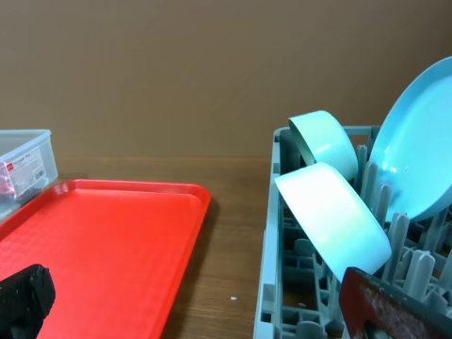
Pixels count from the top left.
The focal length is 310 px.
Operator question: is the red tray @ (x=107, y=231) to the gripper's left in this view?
Yes
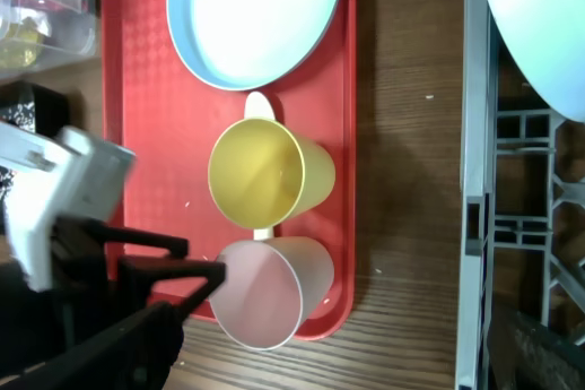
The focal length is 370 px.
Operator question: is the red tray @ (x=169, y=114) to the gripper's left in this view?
Yes
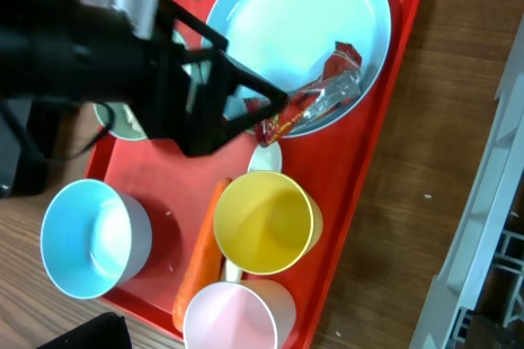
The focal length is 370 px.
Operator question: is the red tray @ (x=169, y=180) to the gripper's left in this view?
Yes
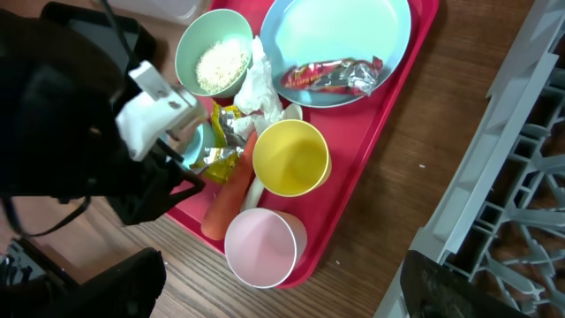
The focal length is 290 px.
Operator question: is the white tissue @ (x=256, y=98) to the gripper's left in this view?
Yes
